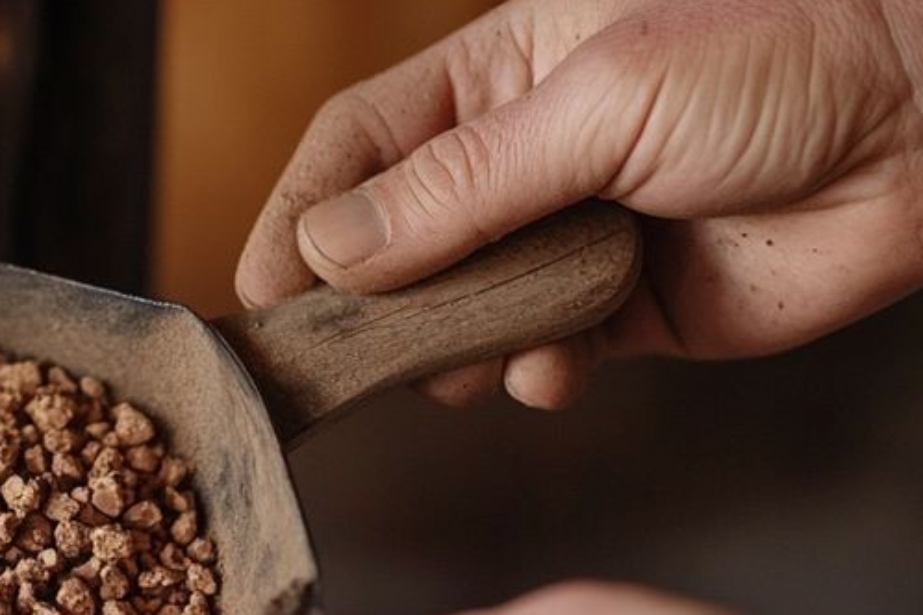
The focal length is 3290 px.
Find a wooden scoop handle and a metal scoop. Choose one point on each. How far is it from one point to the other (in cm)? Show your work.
Wooden scoop handle: at (438, 315), depth ≈ 74.3 cm
Metal scoop: at (119, 347), depth ≈ 75.7 cm
Difference in the image plane ≈ 7.2 cm
Depth difference = 75.7 - 74.3 = 1.4 cm
Distance = √(difference in the image plane² + depth difference²) = √(7.2² + 1.4²) = 7.3 cm
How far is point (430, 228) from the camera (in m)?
0.728
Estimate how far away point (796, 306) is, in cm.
80.7
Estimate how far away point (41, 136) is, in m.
0.903
